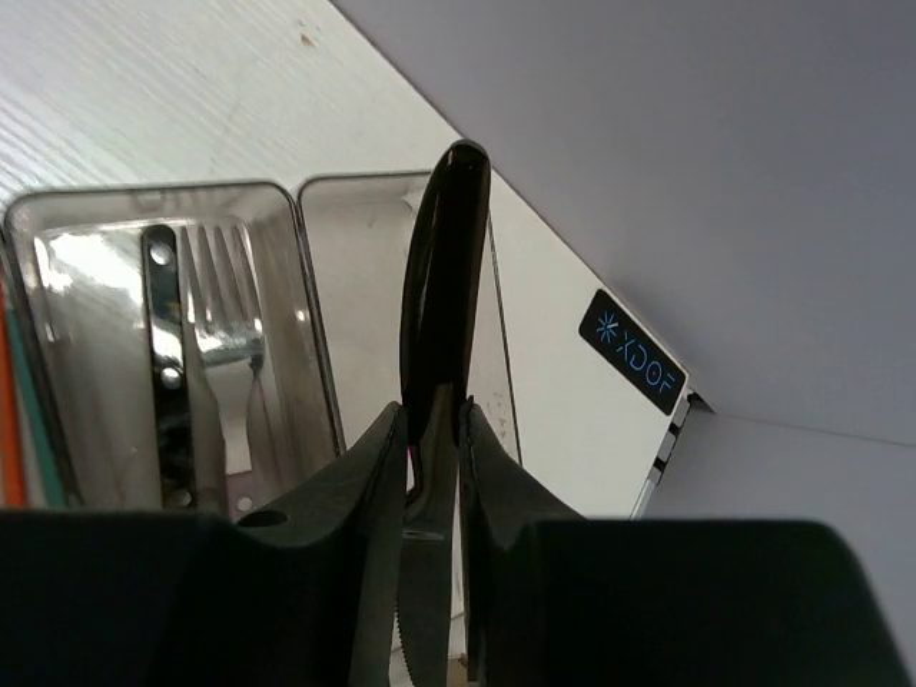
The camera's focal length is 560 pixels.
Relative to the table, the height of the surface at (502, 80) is 4.5 cm.
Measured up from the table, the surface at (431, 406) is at 12.4 cm.
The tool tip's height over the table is 11.7 cm.
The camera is 24.4 cm above the table.
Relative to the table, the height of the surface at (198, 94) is 0.0 cm.
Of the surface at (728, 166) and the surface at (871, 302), the surface at (728, 166) is lower.
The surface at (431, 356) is 12.9 cm above the table.
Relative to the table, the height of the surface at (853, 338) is 11.9 cm.
